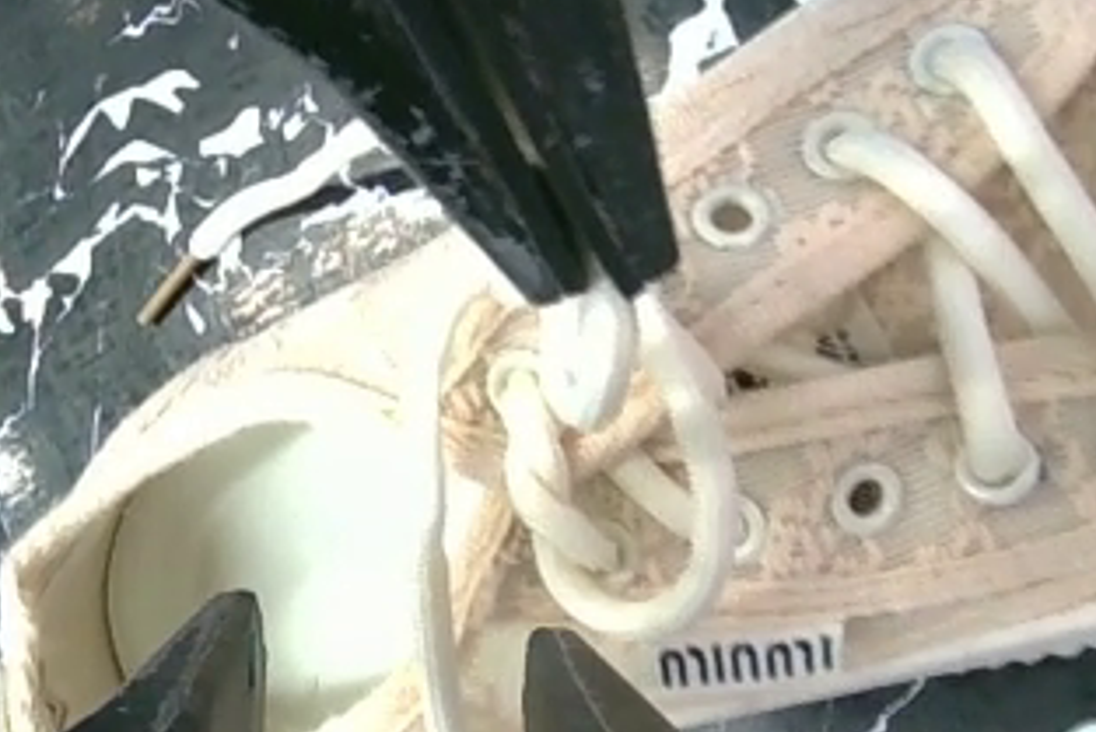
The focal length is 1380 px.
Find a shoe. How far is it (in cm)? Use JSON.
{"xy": [1069, 330], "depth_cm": 15.2}
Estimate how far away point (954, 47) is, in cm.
15.5
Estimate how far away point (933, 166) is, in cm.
15.2
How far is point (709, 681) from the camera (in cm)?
16.7
